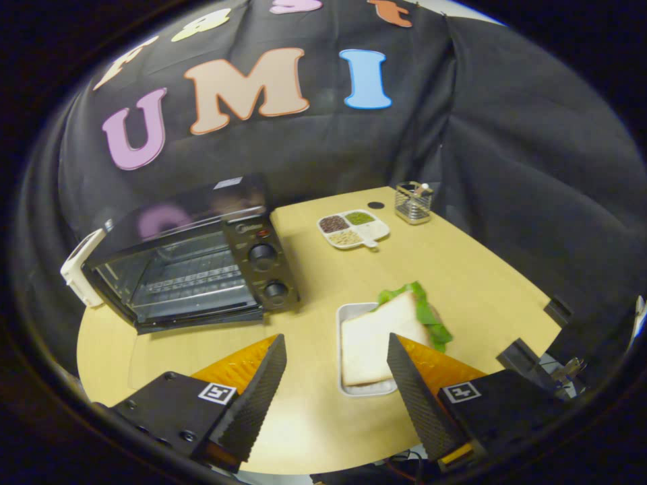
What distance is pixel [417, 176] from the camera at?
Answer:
I'd say 0.814 metres.
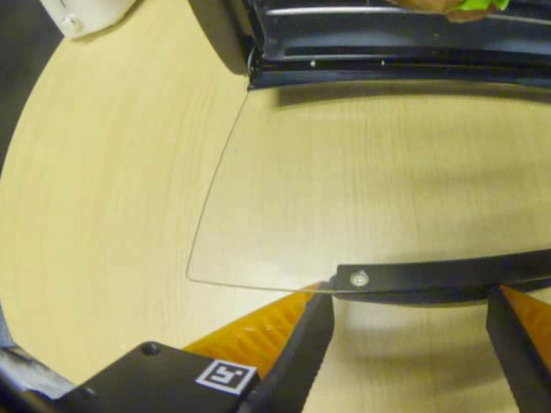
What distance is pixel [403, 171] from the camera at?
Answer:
I'd say 0.215 metres.
